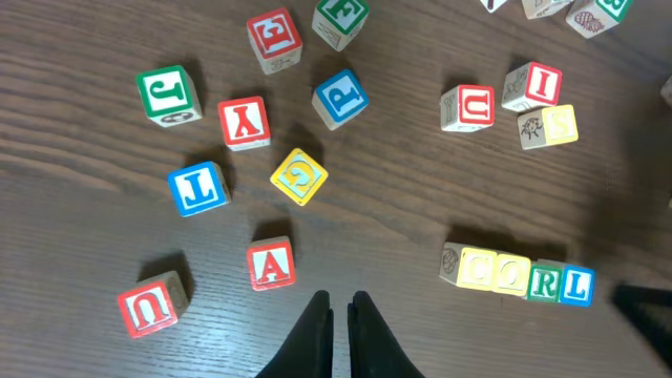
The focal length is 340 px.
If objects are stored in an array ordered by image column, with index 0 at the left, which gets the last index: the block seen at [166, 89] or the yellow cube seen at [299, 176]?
the yellow cube
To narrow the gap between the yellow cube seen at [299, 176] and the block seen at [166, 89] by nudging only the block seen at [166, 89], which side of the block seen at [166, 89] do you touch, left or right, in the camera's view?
left
